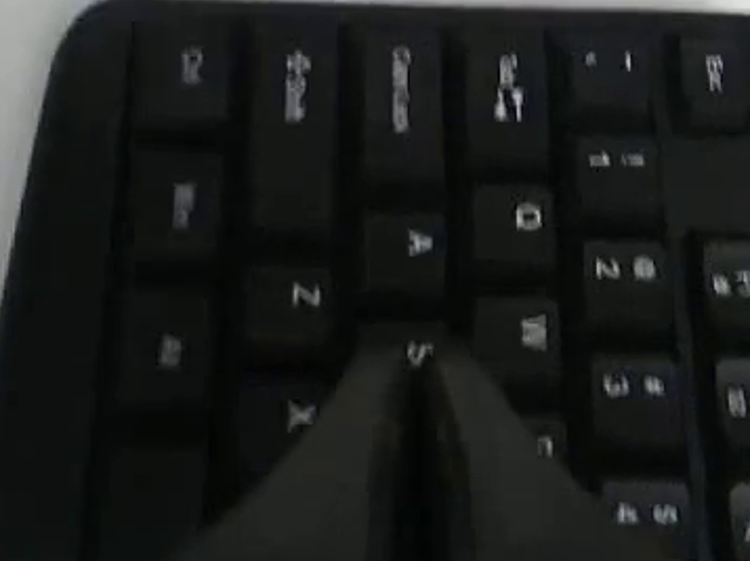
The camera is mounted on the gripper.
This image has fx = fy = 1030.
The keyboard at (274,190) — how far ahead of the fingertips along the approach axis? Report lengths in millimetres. 64 mm
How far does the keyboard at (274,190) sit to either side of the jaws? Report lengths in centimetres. left 2.3 cm
